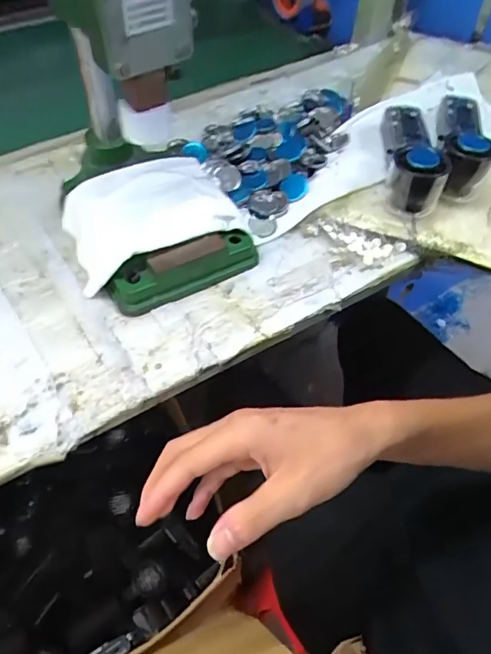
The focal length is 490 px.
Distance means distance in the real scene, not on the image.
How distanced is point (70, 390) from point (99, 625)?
49.6 centimetres

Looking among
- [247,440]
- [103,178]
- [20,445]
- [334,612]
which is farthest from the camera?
[103,178]

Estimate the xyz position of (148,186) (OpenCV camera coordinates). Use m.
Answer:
(-0.102, -0.146, 0.523)

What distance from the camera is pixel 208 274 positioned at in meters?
0.51

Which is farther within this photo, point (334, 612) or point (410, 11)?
point (410, 11)

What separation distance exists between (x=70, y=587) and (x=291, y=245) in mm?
712

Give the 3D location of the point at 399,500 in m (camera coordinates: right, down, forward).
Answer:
(0.145, 0.164, 0.463)

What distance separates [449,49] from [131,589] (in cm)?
89.4

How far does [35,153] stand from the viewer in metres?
0.63

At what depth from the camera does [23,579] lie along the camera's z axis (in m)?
0.80

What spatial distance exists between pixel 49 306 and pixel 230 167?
0.833ft

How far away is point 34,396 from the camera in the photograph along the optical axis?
0.41 m

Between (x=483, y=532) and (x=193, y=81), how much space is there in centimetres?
64.4

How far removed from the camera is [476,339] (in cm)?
138.0

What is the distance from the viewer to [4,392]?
0.42m

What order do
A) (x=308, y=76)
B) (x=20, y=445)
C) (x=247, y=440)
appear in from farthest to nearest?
1. (x=308, y=76)
2. (x=20, y=445)
3. (x=247, y=440)

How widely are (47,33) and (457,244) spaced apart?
640 millimetres

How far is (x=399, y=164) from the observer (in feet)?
1.64

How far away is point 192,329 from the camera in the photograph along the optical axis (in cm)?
48.0

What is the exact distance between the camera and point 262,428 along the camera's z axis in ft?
0.99

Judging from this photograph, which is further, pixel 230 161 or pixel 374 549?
pixel 230 161

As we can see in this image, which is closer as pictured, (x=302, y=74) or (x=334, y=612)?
(x=334, y=612)

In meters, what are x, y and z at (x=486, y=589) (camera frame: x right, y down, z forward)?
(0.207, 0.227, 0.423)
